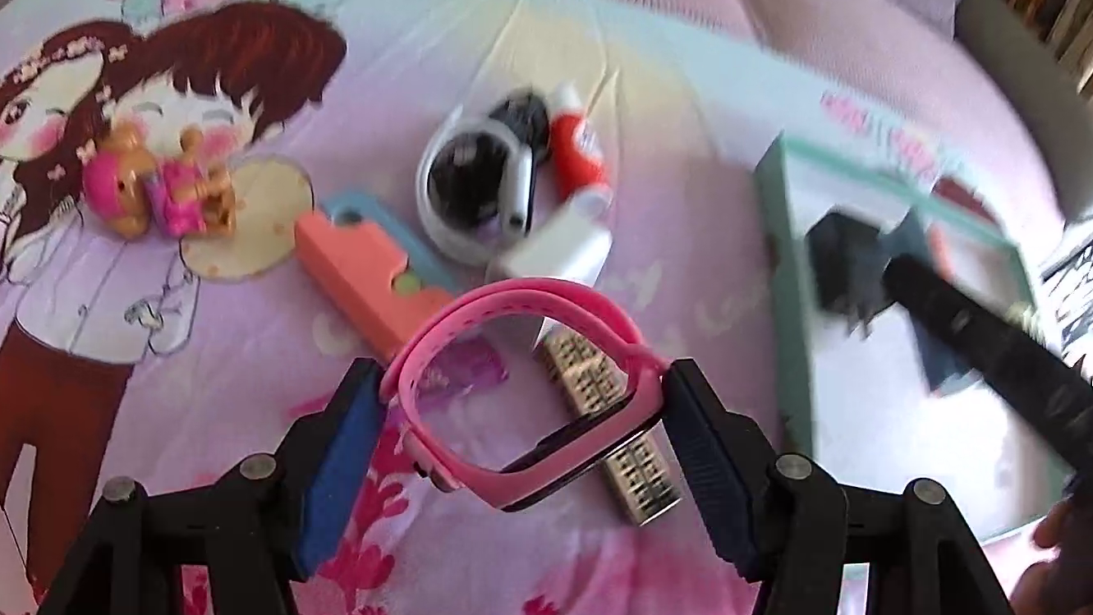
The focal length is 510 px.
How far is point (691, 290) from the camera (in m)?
0.23
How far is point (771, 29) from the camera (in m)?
0.48
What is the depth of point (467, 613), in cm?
13.5
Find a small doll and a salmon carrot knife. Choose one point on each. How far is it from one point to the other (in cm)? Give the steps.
Small doll: pixel (145, 191), depth: about 16.7 cm
Salmon carrot knife: pixel (367, 273), depth: about 17.9 cm
Gap across the image: about 10.4 cm
Depth gap = 17.9 - 16.7 = 1.2 cm
Straight-line distance = sqrt(gap across the image^2 + depth gap^2) = sqrt(10.4^2 + 1.2^2) = 10.5 cm
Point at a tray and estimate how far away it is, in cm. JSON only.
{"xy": [782, 265], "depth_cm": 22.5}
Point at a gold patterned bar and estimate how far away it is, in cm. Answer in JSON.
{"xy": [634, 475], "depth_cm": 16.4}
